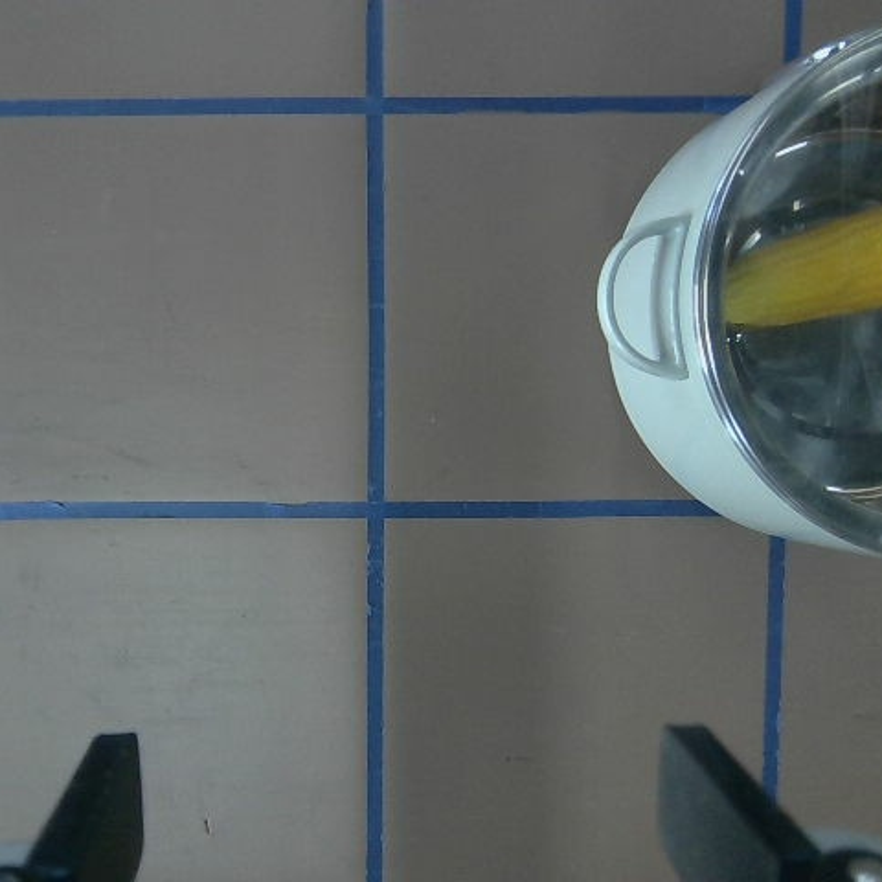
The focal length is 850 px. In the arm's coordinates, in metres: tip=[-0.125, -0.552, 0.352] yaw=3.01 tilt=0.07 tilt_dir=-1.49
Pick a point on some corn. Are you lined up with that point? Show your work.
Corn: pixel (846, 267)
Where the gripper would land: (357, 520)
Error right in the picture ≈ 0.239 m
Error up in the picture ≈ 0.133 m
Picture right, in the arm's axes = (cos(yaw), sin(yaw)) = (cos(3.01), sin(3.01)) = (-0.991, 0.131)
Picture up, in the arm's axes = (-sin(yaw), cos(yaw)) = (-0.131, -0.991)
Move = error right · picture right + error up · picture up = 0.239 · (-0.991, 0.131) + 0.133 · (-0.131, -0.991) = (-0.254, -0.100) m
Goal = tip + move = (-0.125, -0.552) + (-0.254, -0.100) = (-0.379, -0.652) m
Distance to move = √((-0.254)² + (-0.100)²) = 0.273 m
Lined up (within 0.02 m)? 0.273 ≥ 0.02, so no
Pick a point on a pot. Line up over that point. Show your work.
Pot: pixel (756, 274)
Where the gripper would land: (357, 520)
Error right in the picture ≈ 0.199 m
Error up in the picture ≈ 0.131 m
Picture right, in the arm's axes = (cos(yaw), sin(yaw)) = (cos(3.01), sin(3.01)) = (-0.991, 0.131)
Picture up, in the arm's axes = (-sin(yaw), cos(yaw)) = (-0.131, -0.991)
Move = error right · picture right + error up · picture up = 0.199 · (-0.991, 0.131) + 0.131 · (-0.131, -0.991) = (-0.214, -0.104) m
Goal = tip + move = (-0.125, -0.552) + (-0.214, -0.104) = (-0.339, -0.656) m
Distance to move = √((-0.214)² + (-0.104)²) = 0.238 m
Lined up before moving (within 0.02 m)? 0.238 ≥ 0.02, so no
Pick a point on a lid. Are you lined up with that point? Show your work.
Lid: pixel (805, 247)
Where the gripper would land: (357, 520)
Error right in the picture ≈ 0.222 m
Error up in the picture ≈ 0.144 m
Picture right, in the arm's axes = (cos(yaw), sin(yaw)) = (cos(3.01), sin(3.01)) = (-0.991, 0.131)
Picture up, in the arm's axes = (-sin(yaw), cos(yaw)) = (-0.131, -0.991)
Move = error right · picture right + error up · picture up = 0.222 · (-0.991, 0.131) + 0.144 · (-0.131, -0.991) = (-0.239, -0.114) m
Goal = tip + move = (-0.125, -0.552) + (-0.239, -0.114) = (-0.364, -0.666) m
Distance to move = √((-0.239)² + (-0.114)²) = 0.265 m
Lined up (within 0.02 m)? 0.265 ≥ 0.02, so no
